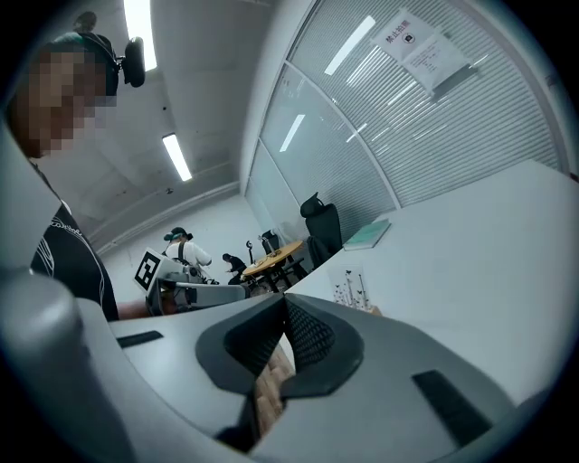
Estimate the camera's range to pixel (393, 226). No need to be exact.

~60 centimetres.

I'd like the distance from the camera to the card stand near (354, 290). No need to be exact.

~22 centimetres.

How far is pixel (223, 177) from me, looking through this camera? No need to be exact.

~344 centimetres.

How far back from the lens is pixel (187, 157)? No need to be exact.

~255 centimetres.

Which has the lower depth value, pixel (336, 263) or pixel (308, 149)?

Pixel (336, 263).

Pixel (278, 161) and pixel (338, 122): which of them is farther from the lens?

Pixel (278, 161).

